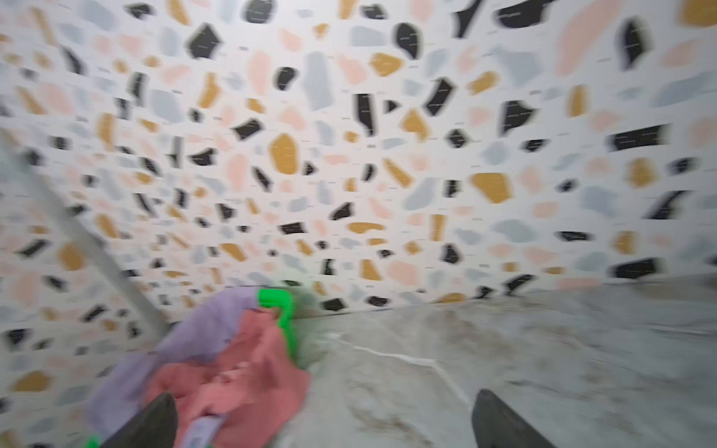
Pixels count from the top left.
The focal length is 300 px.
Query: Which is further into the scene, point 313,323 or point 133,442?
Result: point 313,323
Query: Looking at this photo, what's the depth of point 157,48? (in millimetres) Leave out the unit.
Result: 432
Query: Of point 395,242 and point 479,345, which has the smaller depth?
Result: point 479,345
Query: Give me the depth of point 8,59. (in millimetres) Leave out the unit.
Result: 470
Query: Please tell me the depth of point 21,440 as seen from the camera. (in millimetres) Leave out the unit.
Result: 497
